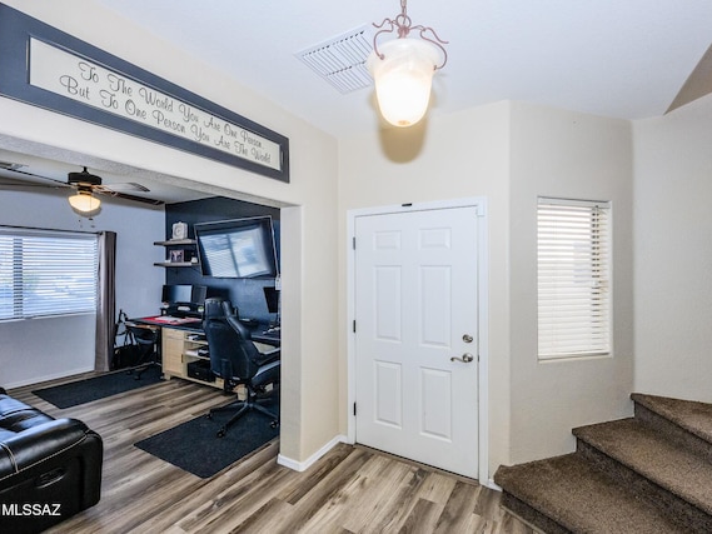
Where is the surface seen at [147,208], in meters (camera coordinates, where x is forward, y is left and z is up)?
(5.46, 3.30, 0.93)

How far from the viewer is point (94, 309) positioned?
16.3ft

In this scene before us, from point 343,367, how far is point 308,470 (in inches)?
31.3

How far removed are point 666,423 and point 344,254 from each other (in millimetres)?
2489

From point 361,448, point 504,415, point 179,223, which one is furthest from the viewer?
point 179,223

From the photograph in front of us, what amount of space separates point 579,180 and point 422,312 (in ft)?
4.68

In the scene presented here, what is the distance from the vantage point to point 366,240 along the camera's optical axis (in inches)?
111

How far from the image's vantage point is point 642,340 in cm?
258

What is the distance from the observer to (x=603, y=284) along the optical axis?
8.34 feet

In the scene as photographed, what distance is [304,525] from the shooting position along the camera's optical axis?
2.03m

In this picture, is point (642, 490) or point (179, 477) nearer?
point (642, 490)

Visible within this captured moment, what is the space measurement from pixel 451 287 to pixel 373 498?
149 cm

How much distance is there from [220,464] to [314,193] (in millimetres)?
2181

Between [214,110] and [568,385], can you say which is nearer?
[214,110]

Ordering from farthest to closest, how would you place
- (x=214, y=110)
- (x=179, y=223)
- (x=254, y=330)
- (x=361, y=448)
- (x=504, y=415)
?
1. (x=179, y=223)
2. (x=254, y=330)
3. (x=361, y=448)
4. (x=504, y=415)
5. (x=214, y=110)

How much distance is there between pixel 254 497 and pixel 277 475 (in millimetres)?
252

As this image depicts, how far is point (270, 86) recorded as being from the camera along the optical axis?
212cm

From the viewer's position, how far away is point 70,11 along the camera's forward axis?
132 cm

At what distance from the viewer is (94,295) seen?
497 centimetres

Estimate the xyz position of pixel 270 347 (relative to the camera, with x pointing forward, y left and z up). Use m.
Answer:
(4.05, 0.99, -0.93)

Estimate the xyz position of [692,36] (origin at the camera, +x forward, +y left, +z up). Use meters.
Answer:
(1.67, -1.59, 1.09)

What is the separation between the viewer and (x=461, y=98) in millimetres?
2273
